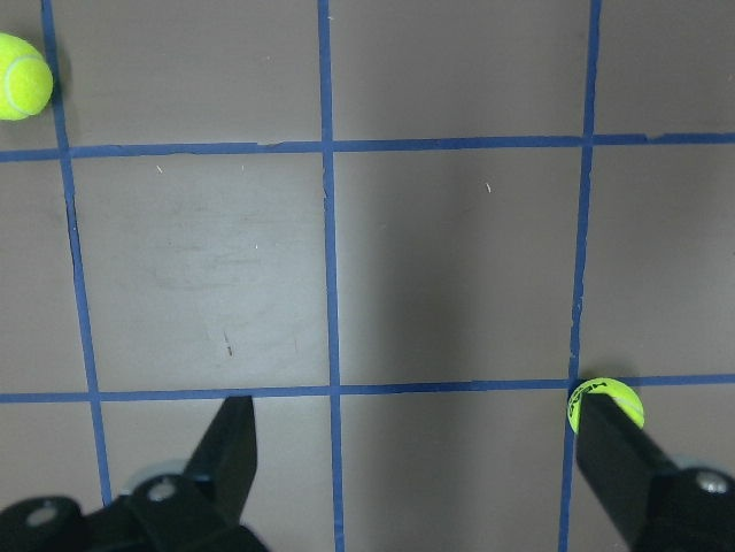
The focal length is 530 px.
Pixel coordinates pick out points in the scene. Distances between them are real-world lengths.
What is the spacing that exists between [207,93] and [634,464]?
0.474 meters

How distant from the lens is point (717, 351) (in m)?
0.528

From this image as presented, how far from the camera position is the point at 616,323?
52.3cm

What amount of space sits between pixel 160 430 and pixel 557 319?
407 mm

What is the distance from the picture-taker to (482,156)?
19.66 inches

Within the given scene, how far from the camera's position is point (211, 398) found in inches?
20.69

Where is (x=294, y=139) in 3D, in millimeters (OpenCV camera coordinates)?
(-70, -128, 493)

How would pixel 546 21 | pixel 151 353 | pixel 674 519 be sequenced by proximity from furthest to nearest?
pixel 151 353 → pixel 546 21 → pixel 674 519

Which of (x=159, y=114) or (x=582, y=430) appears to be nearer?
(x=582, y=430)

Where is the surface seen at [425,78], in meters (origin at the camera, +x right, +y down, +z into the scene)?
(0.050, -0.183, 0.489)

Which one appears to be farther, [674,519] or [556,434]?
[556,434]

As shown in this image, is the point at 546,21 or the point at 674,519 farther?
the point at 546,21

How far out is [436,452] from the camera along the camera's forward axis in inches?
21.15

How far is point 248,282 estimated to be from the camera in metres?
0.511

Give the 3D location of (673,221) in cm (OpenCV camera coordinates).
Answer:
(29.1, -5.5, 51.1)

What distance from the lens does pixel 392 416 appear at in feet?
1.743

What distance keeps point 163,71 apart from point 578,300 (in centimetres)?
44.4

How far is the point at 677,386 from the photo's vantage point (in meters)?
0.533

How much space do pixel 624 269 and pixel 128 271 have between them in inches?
18.76

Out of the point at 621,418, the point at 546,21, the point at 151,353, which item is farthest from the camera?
the point at 151,353

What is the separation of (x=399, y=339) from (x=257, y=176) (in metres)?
0.206

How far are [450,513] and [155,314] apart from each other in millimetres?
357

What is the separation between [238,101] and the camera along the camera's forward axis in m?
0.488
